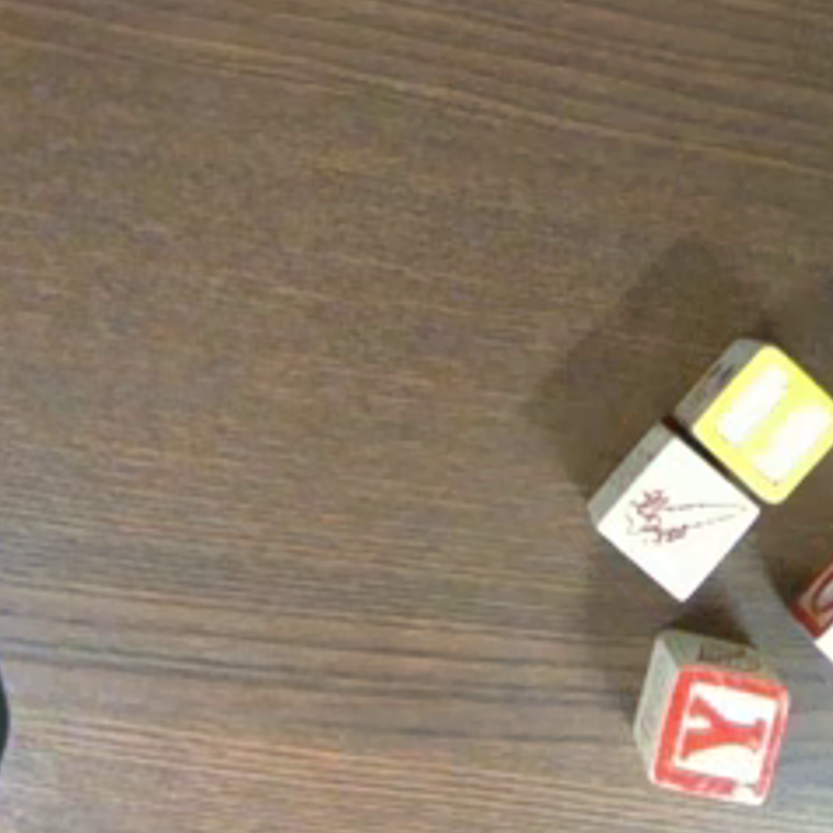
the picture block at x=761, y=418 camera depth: 11.2 inches
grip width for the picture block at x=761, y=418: 1.4 inches
